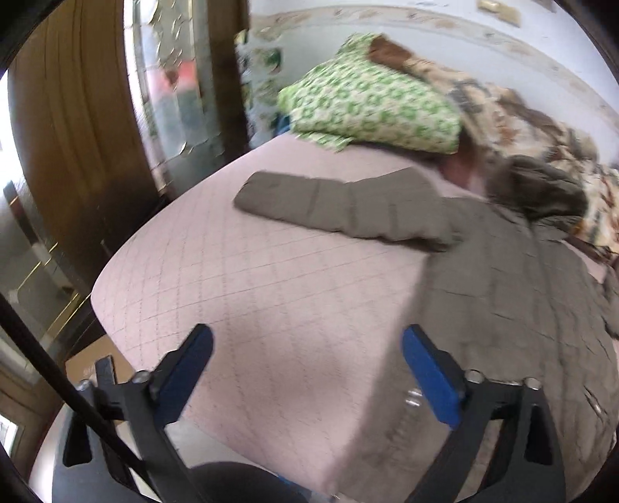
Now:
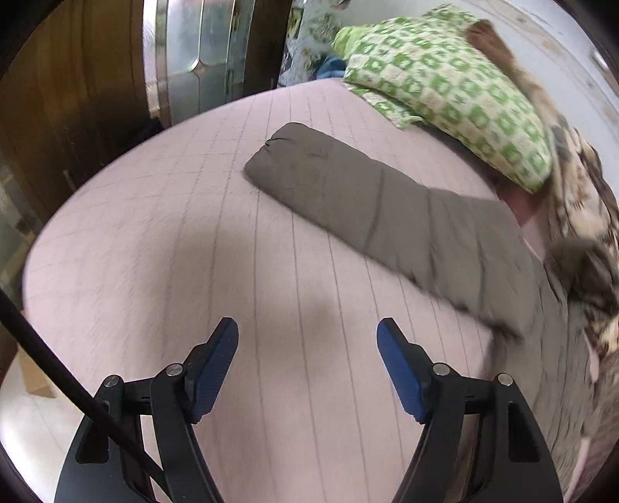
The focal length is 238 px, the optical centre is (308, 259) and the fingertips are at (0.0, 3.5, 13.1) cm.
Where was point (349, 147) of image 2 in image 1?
[294, 175]
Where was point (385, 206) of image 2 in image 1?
[318, 199]
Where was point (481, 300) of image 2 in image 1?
[394, 229]
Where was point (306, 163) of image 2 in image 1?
[267, 190]
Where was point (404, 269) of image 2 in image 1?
[335, 226]
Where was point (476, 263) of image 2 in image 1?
[385, 209]
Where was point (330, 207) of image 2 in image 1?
[285, 209]
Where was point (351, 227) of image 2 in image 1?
[298, 215]
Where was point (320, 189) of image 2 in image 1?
[277, 201]
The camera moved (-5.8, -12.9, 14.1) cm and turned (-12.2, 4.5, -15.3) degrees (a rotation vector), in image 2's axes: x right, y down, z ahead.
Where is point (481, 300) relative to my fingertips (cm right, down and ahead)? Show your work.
Match in image 1: (394, 229)
Lens distortion: too large to triangulate
Depth by eye ≈ 19.5 cm
Right of the camera ≈ 17.7 cm
Down from the camera ≈ 4.2 cm
Offset = (right, down, depth) - fingertips = (17.7, 4.2, 19.5) - (0.0, 3.5, 13.1) = (17.7, 0.7, 6.4) cm
Between the fingers? no
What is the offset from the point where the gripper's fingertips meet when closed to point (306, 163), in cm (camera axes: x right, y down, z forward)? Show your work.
Match in image 1: (267, 190)
Lens distortion: small
With the camera's turn undone = (267, 190) rotated by (12.2, -4.5, 15.3) degrees = (272, 117)
Shift in y = 117 - 163 = -46 px
Pixels from centre = 117 - 259 = -142 px
Depth = (focal length × move down - pixels from centre × move ahead) / shift = (238 × (-12.9) - (-142) × 14.1) / (-46) = (-3070.2 - (-2002.2)) / (-46) = -1068 / (-46) = 23.2 cm
Right of the camera ≈ -0.3 cm
Down from the camera ≈ -10.0 cm
Offset = (right, down, depth) - fingertips = (-0.3, -10.0, 23.2) - (0.0, 3.5, 13.1) = (-0.3, -13.5, 10.1) cm
Between the fingers? no
